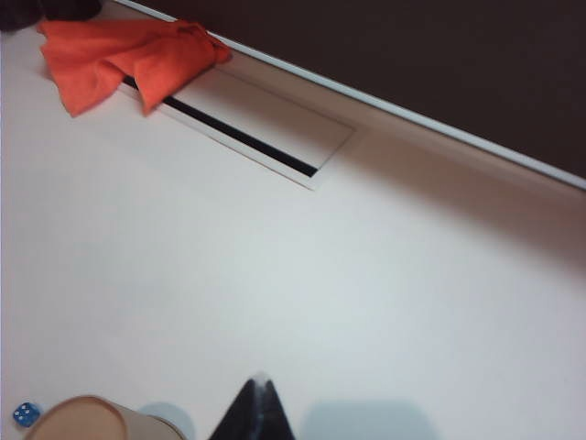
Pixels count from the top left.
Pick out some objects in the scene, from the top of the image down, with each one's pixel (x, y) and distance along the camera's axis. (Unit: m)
1. orange cloth: [87, 61], 0.539 m
2. blue die: [27, 413], 0.281 m

